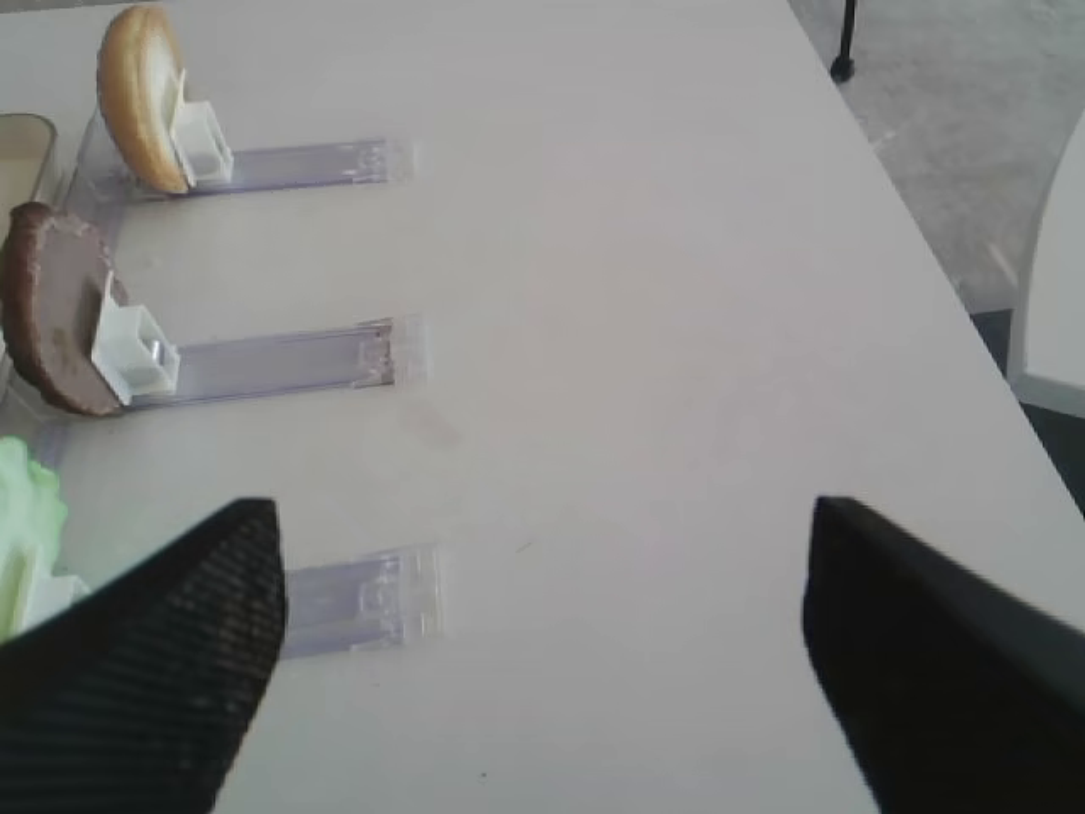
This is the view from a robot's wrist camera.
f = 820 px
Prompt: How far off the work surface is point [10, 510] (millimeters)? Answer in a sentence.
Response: Relative to the work surface, the height of point [10, 510] is 62 mm.

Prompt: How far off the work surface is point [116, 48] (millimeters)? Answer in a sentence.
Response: Point [116, 48] is 87 mm above the work surface.

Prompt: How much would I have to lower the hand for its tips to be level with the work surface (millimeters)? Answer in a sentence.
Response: The fingertips are 209 mm off the work surface.

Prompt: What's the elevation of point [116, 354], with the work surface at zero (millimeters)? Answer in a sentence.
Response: Point [116, 354] is 34 mm above the work surface.

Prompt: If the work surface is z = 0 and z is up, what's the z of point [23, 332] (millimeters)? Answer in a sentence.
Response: Relative to the work surface, the height of point [23, 332] is 79 mm.

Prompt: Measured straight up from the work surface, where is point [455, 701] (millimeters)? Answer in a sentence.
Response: Relative to the work surface, the height of point [455, 701] is 0 mm.

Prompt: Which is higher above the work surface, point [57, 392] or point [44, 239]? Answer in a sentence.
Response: The one that's higher is point [44, 239].

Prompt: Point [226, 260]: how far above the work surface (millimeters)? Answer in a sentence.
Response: Point [226, 260] is 0 mm above the work surface.

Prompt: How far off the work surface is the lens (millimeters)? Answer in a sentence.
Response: The lens's height over the work surface is 322 mm.

